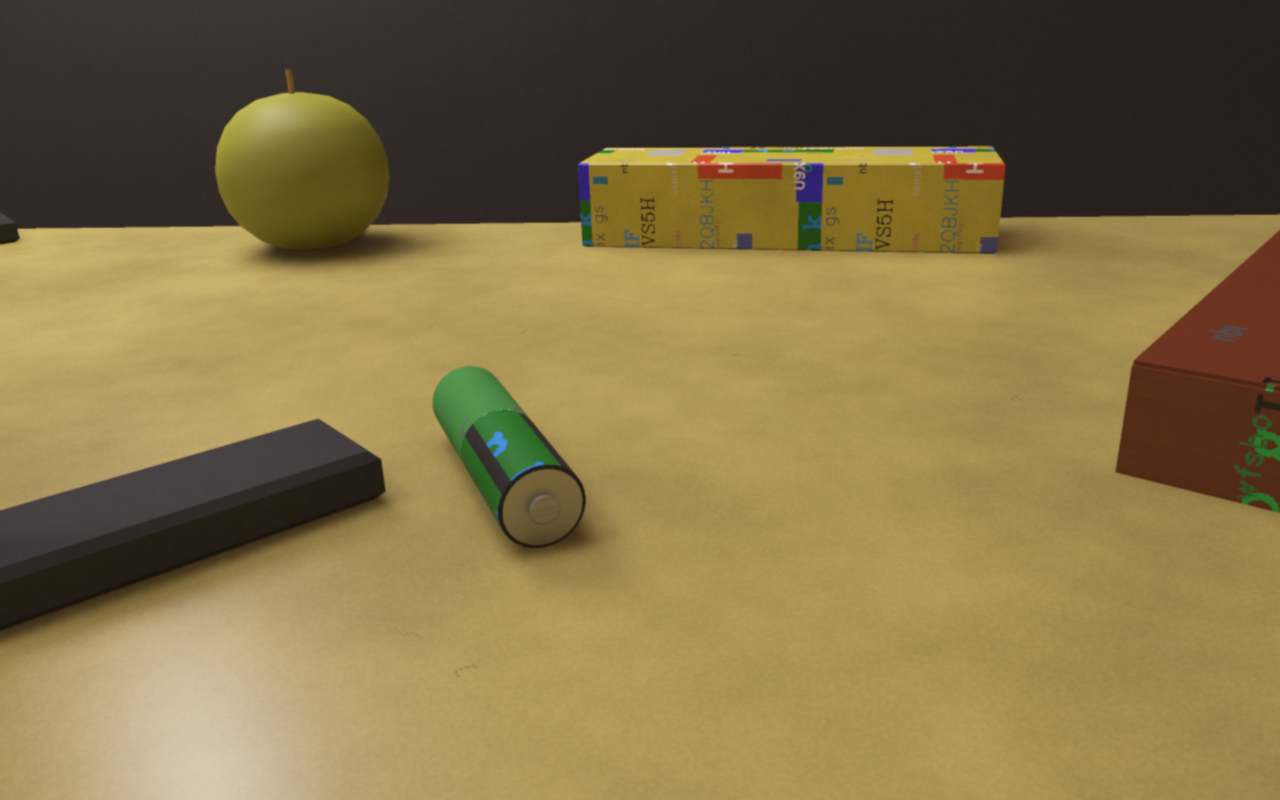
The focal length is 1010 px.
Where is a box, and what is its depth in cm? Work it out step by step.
Location: (794, 199)
Opposite edges: (580, 200), (1001, 200)
Apparent size = 1001 − 580 = 421 px
Physical size ≈ 17.6 cm
Depth = focal length × physical size ÷ apparent size = 1010 × 17.6 ÷ 421 = 42.2 cm
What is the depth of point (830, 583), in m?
0.188
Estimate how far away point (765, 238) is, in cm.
43.3
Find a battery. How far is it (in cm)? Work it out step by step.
Location: (508, 459)
Opposite edges: (472, 478), (540, 432)
Apparent size = √((540 − 472)² + (478 − 432)²) = 82 px
Physical size ≈ 1.7 cm
Depth = focal length × physical size ÷ apparent size = 1010 × 1.7 ÷ 82 = 20.9 cm
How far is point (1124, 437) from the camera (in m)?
0.223
